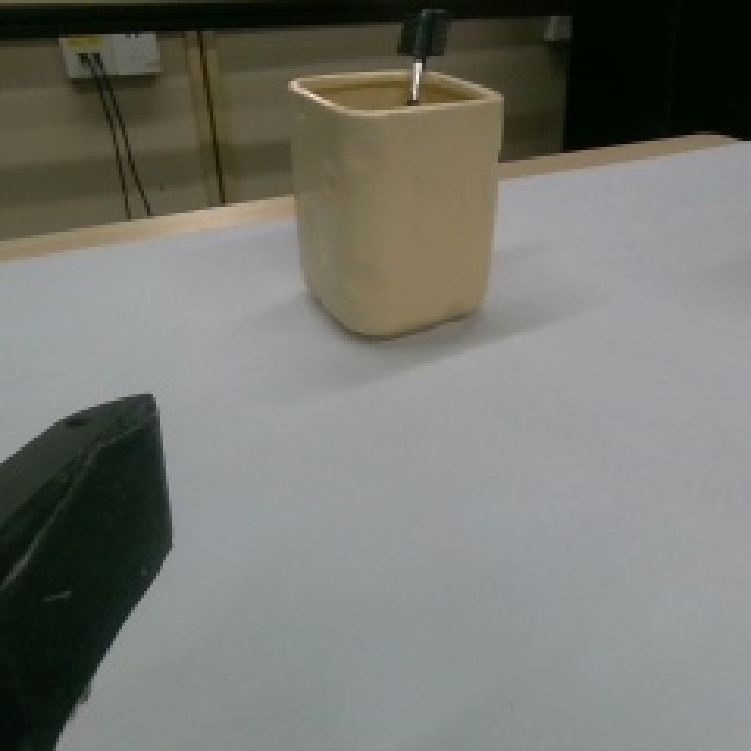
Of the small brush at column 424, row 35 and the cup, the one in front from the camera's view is the cup.
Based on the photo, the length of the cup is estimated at 135 mm.
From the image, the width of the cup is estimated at 94 mm.
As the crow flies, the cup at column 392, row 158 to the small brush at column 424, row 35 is 102 mm.
